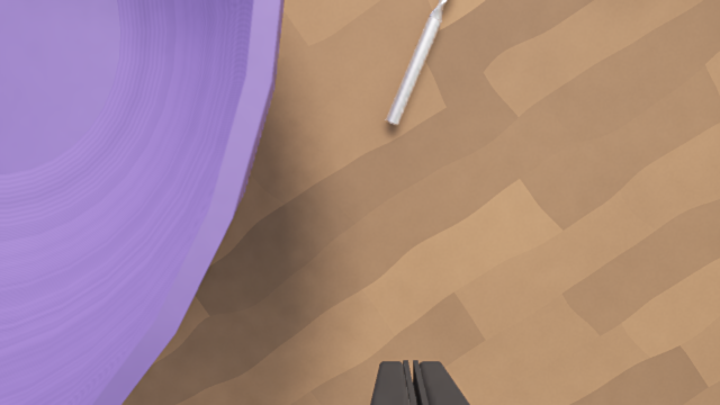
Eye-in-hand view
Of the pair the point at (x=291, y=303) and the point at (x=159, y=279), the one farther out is the point at (x=291, y=303).
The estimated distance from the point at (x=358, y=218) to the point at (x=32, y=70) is 3.7 inches.
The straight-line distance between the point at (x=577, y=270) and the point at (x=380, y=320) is 2.2 inches.
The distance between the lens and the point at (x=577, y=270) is 5.0 inches.
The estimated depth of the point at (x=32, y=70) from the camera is 4.8 inches.
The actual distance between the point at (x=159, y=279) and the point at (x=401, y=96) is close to 2.8 inches.
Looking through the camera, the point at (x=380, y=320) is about 5.2 inches away.
